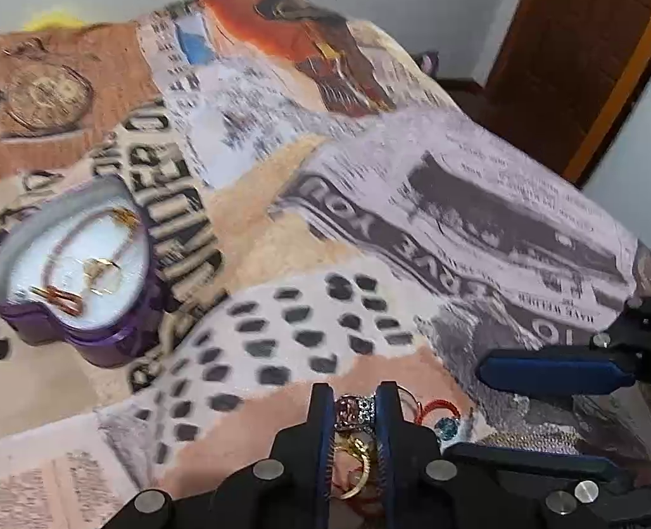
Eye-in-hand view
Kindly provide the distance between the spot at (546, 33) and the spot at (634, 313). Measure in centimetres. 201.7 centimetres.
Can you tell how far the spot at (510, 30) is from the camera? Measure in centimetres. 163.0 centimetres.
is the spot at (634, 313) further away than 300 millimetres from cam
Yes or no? No.
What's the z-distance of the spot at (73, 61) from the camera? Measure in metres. 0.422 metres.
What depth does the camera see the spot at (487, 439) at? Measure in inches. 4.7 inches.
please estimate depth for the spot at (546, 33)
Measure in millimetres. 1445 millimetres.
